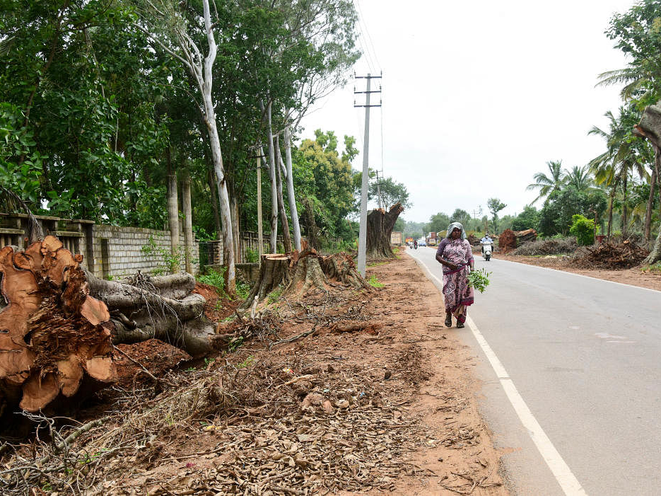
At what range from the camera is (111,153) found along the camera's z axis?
11145 millimetres

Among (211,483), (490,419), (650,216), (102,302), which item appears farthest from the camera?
(650,216)

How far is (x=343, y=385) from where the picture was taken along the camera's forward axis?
15.7ft

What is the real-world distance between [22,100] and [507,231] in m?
42.1

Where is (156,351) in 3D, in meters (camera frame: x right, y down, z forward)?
(-2.79, 1.66, 7.73)

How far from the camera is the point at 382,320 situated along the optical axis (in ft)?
29.0

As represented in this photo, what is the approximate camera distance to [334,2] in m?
22.2

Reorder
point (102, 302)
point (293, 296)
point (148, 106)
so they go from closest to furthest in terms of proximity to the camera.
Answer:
point (102, 302)
point (293, 296)
point (148, 106)

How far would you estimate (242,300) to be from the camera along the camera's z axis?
44.1 feet

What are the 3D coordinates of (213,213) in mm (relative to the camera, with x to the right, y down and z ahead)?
(-5957, -1765, 24612)

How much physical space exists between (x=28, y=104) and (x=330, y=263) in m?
7.87

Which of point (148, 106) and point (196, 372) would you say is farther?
point (148, 106)

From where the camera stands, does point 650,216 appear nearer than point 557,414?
No

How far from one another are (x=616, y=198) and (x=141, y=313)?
45.1 meters

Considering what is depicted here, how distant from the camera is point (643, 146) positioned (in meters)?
28.1

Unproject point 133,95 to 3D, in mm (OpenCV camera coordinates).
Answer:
(-5629, -4335, 13753)

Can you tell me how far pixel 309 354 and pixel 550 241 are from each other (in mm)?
36056

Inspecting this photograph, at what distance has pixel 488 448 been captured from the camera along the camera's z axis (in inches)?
140

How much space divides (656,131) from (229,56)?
19.0 metres

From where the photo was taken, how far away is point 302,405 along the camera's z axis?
13.9 feet

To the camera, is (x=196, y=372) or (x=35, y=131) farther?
(x=35, y=131)

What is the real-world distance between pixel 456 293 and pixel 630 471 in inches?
198

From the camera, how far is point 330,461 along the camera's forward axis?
3299 millimetres
